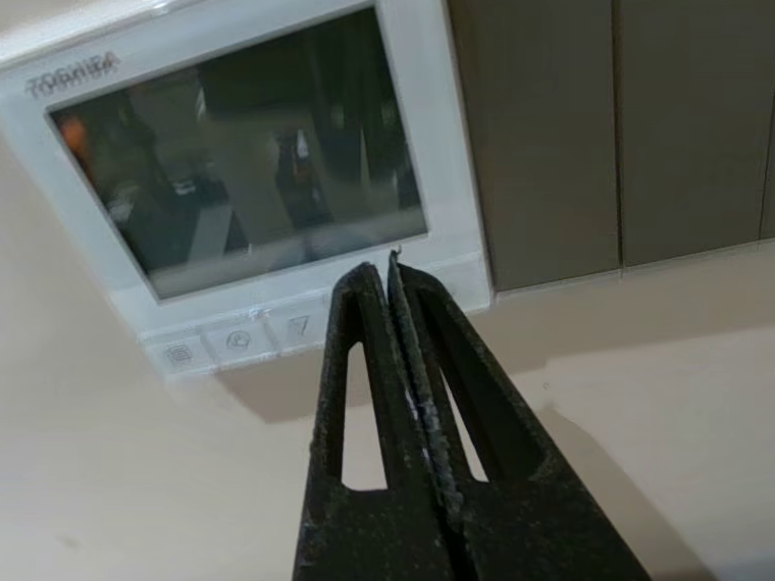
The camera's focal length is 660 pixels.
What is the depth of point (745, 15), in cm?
11.1
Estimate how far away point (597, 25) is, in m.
0.112
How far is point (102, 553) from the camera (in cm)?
25.9
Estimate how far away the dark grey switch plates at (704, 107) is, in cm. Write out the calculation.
Physical span ~ 2.9 cm
Edges: (617, 107), (773, 107)
Span in pixels = 773 - 617 = 156 px
Distance from the camera = focal length * physical span / span in pixels = 660 * 2.9 / 156 = 12.3 cm
